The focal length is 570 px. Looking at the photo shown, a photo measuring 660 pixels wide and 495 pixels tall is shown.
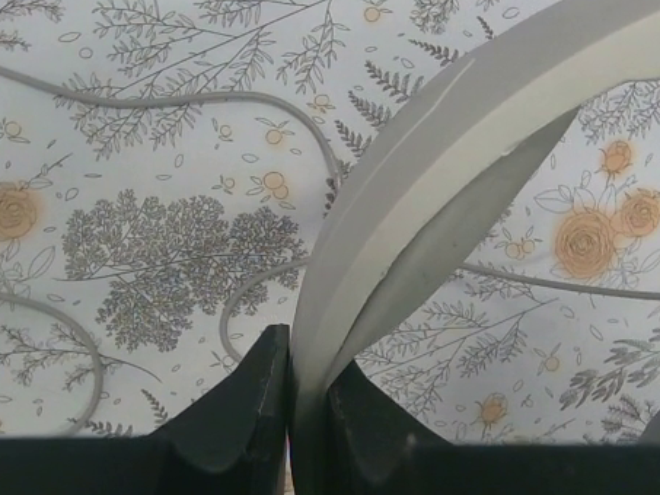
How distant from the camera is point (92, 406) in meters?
0.31

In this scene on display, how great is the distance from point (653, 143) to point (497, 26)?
12.4cm

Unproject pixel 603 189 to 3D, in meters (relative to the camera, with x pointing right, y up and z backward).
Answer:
(0.169, 0.035, -0.359)

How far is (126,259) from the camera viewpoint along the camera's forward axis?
1.013 feet

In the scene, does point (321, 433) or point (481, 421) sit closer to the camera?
point (321, 433)

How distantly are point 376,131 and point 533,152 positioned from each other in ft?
0.78

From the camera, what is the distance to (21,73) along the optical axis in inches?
11.50

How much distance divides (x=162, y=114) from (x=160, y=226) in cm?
6.1

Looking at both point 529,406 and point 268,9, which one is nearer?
point 268,9

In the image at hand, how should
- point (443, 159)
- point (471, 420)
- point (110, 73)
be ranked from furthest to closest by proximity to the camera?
point (471, 420), point (110, 73), point (443, 159)

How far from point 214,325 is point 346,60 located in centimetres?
16.6

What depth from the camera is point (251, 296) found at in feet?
1.06

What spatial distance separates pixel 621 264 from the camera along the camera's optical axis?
0.36 m

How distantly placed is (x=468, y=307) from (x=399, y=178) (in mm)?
264

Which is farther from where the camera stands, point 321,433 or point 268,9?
point 268,9

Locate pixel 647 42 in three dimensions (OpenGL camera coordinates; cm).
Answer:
(4.6, 2.9, -8.5)

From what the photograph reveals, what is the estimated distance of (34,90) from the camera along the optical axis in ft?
0.97

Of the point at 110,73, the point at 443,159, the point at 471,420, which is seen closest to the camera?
the point at 443,159

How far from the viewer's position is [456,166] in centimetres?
9.1

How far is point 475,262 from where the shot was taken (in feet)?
1.14

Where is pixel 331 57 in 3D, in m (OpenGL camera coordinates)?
(0.001, 0.106, -0.323)

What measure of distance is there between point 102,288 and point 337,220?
23.7cm

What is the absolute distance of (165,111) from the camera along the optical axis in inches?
12.14
